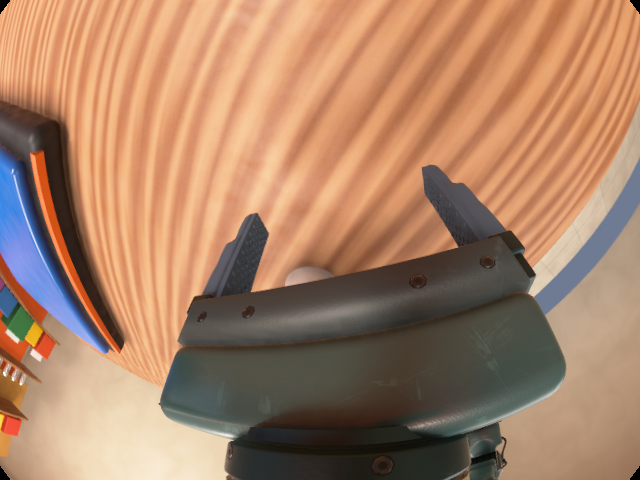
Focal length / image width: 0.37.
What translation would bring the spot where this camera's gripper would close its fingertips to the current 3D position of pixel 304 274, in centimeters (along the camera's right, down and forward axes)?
(-3.0, 6.3, 10.6)

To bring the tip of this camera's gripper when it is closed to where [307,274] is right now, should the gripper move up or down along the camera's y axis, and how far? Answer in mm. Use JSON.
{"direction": "down", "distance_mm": 63}

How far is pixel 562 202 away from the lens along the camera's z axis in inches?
7.43

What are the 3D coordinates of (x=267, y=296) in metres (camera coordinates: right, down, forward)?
(-0.016, 0.018, 0.071)

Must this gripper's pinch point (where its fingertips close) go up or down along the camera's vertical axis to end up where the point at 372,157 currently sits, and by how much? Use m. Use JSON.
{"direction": "up", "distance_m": 0.046}

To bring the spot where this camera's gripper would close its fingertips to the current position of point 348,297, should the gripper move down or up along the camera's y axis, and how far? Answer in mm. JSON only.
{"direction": "down", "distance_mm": 40}

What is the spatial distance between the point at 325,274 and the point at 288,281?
4.3 cm

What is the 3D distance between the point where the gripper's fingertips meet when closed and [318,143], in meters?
0.067

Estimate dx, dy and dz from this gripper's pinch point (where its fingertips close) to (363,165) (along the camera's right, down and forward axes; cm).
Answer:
(2.5, -4.0, 4.5)

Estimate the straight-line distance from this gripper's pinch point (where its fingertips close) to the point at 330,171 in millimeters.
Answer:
61

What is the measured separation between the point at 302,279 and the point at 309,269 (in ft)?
0.053

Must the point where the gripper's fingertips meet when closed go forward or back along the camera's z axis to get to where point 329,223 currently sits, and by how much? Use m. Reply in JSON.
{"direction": "forward", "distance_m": 0.083}

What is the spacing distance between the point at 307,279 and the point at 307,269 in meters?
0.015

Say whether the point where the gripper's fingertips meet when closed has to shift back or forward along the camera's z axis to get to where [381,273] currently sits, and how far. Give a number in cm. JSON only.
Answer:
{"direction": "back", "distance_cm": 8.7}

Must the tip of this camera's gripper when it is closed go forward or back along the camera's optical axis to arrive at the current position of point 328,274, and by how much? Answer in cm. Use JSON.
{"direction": "forward", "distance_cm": 11.5}

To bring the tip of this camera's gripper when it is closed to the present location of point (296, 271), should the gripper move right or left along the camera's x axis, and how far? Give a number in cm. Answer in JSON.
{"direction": "left", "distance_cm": 4.0}

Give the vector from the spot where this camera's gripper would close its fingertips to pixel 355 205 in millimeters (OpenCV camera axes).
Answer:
(21, -8, 69)

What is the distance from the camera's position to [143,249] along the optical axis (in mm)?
273

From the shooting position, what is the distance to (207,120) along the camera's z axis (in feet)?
0.565

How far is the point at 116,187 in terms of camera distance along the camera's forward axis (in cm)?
21.2
